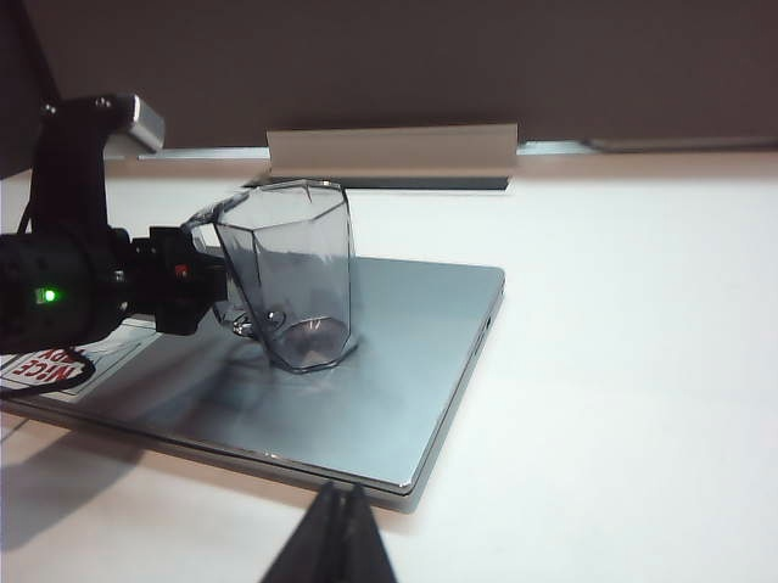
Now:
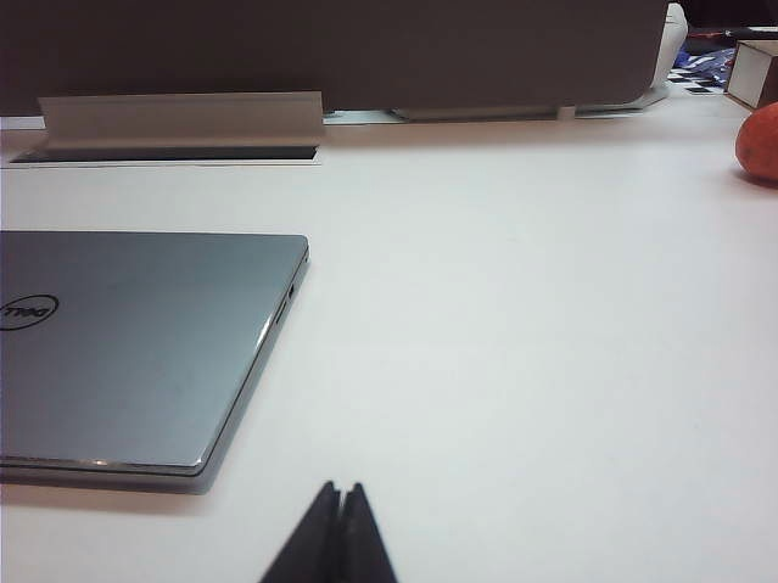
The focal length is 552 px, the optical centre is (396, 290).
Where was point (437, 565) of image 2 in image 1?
out of view
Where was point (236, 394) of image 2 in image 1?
[441, 421]
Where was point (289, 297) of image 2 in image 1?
[486, 329]
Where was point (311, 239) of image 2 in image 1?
[506, 271]
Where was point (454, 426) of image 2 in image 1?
[667, 488]
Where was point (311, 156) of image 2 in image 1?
[503, 187]
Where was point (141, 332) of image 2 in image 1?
[356, 350]
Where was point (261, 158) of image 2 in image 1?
[455, 189]
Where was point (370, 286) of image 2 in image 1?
[568, 324]
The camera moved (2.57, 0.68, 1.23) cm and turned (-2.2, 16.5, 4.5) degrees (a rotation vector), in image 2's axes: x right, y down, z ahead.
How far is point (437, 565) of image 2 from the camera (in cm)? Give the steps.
Match in image 1: out of view, so can't triangulate
Depth ≈ 23.0 cm
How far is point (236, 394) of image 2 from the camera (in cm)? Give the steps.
Match in image 1: (441, 421)
Lens distortion: small
Corrected for the turn = (441, 421) rotated by (2.2, -16.5, -4.5) degrees = (290, 403)
Parallax in x = 290 - 236 = 54 px
Pixels from centre = 290 - 396 = -106 px
Depth = (focal length × move right - pixels from centre × move ahead) / parallax = (552 × 2.57 - (-106) × 1.23) / 54 = (1418.64 - (-130.38)) / 54 = 1549.02 / 54 = 28.7 cm
